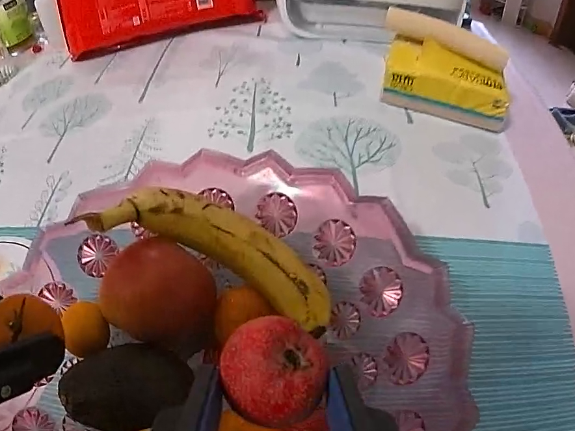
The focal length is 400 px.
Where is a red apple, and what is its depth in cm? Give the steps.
Pixel: (274, 370)
Edges: (229, 338), (318, 409)
Span in the image = √((318 - 229)² + (409 - 338)²) = 114 px
Physical span ≈ 3.3 cm
Depth = focal length × physical span / span in the image = 400 × 3.3 / 114 = 11.6 cm
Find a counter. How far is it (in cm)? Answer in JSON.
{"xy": [155, 112], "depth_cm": 39.6}
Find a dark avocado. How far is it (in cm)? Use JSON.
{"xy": [123, 389], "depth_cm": 19.0}
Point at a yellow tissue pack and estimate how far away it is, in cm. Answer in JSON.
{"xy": [448, 86], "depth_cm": 33.7}
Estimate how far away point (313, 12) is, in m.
0.436
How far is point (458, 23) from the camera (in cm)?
41.2
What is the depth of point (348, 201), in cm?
23.3
